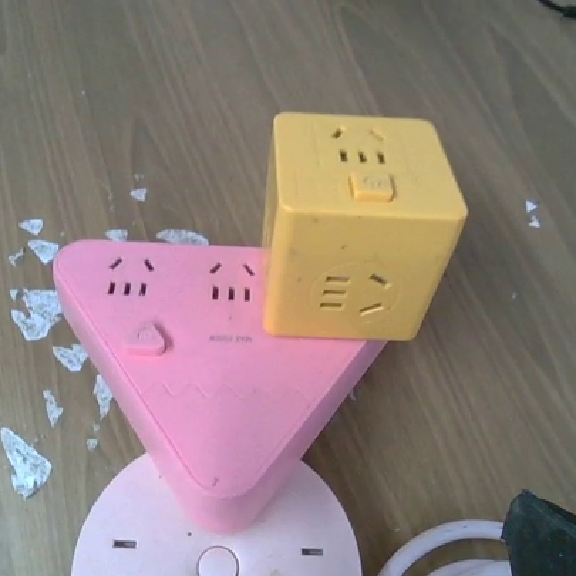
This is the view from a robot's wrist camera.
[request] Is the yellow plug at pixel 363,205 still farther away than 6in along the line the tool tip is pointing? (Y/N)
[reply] N
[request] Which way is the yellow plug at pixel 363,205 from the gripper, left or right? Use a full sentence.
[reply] The yellow plug at pixel 363,205 is positioned to the gripper's right.
